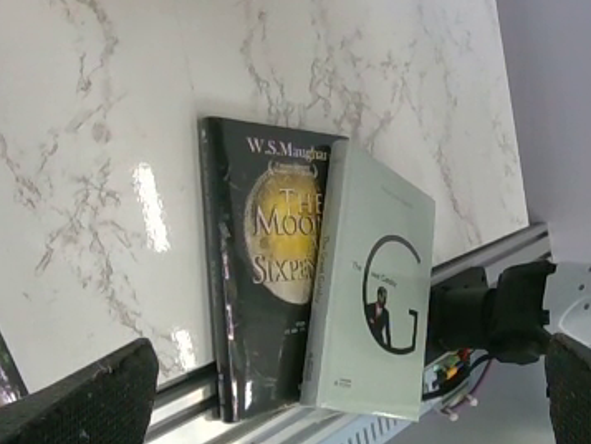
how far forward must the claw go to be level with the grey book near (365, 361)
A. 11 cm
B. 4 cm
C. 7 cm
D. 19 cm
D
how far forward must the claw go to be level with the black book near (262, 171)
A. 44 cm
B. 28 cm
B
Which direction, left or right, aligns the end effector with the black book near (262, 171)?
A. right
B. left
B
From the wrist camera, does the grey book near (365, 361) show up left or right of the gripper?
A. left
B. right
B
